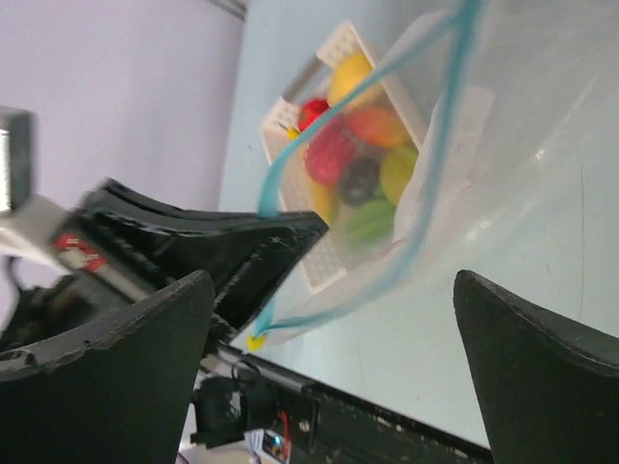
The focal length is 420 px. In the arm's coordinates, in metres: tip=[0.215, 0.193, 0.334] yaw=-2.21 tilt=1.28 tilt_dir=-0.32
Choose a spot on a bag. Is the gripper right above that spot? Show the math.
Bag: pixel (528, 62)
Spot straight below the gripper: (598, 316)
Offset right in the picture ≈ -0.024 m
Offset up in the picture ≈ 0.264 m
Picture right, in the arm's axes = (cos(yaw), sin(yaw)) = (cos(-2.21), sin(-2.21)) = (-0.597, -0.803)
Picture up, in the arm's axes = (-sin(yaw), cos(yaw)) = (0.803, -0.597)
Move = offset right · picture right + offset up · picture up = -0.024 · (-0.597, -0.803) + 0.264 · (0.803, -0.597) = (0.226, -0.138) m
New position = tip + move = (0.215, 0.193) + (0.226, -0.138) = (0.441, 0.055) m
Length of the move = √(0.226² + (-0.138)²) = 0.265 m
Lined up (within 0.02 m)? 0.265 ≥ 0.02, so no
